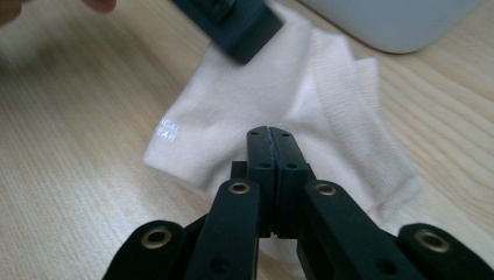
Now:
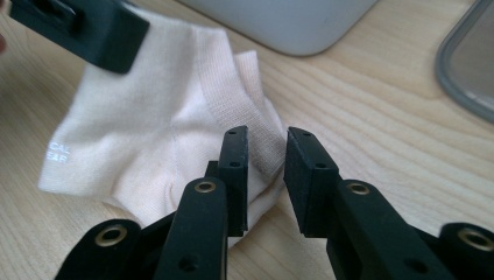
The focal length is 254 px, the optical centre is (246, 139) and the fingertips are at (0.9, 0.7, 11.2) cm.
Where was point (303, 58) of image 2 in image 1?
[392, 56]
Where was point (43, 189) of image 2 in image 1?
[146, 162]
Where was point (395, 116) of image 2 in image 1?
[489, 131]
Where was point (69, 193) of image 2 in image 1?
[168, 170]
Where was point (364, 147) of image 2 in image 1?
[456, 160]
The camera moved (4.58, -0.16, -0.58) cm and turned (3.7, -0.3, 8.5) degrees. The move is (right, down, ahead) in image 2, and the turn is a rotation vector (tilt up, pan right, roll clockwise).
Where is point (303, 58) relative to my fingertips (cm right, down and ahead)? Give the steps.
In image 1: (392, 56)
Lens distortion: small
With the camera's turn undone = (392, 56) rotated by (-3.7, 0.3, -8.5) degrees = (378, 53)
Parallax in x = 378 − 303 = 75 px
Pixels from centre = 378 − 246 = 132 px
Depth = (focal length × move right − pixels from centre × move ahead) ÷ parallax = (254 × 4.58 − 132 × (-0.58)) ÷ 75 = (1163.32 − (-76.56)) ÷ 75 = 1239.88 ÷ 75 = 16.5 cm
Right of the camera = (x − centre x) × depth ÷ focal length = (303 − 246) × 16.5 ÷ 254 = 3.7 cm
Down from the camera = (y − centre y) × depth ÷ focal length = (58 − 139) × 16.5 ÷ 254 = -5.3 cm
Offset = (right, down, depth) − fingertips = (3.7, -5.3, 16.5) − (0.9, 0.7, 11.2) = (2.8, -6.0, 5.3) cm
Would closing now pinch that exact spot? no
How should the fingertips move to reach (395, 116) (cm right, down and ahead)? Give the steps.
In image 1: (489, 131)
Lens distortion: small
With the camera's turn undone = (489, 131) rotated by (-3.7, 0.3, -8.5) degrees = (488, 111)
Parallax in x = 488 − 395 = 93 px
Pixels from centre = 488 − 246 = 242 px
Depth = (focal length × move right − pixels from centre × move ahead) ÷ parallax = (254 × 4.58 − 242 × (-0.58)) ÷ 93 = (1163.32 − (-140.36)) ÷ 93 = 1303.68 ÷ 93 = 14.0 cm
Right of the camera = (x − centre x) × depth ÷ focal length = (395 − 246) × 14.0 ÷ 254 = 8.2 cm
Down from the camera = (y − centre y) × depth ÷ focal length = (116 − 139) × 14.0 ÷ 254 = -1.3 cm
Offset = (right, down, depth) − fingertips = (8.2, -1.3, 14.0) − (0.9, 0.7, 11.2) = (7.3, -2.0, 2.8) cm
Would closing now pinch that exact spot? no
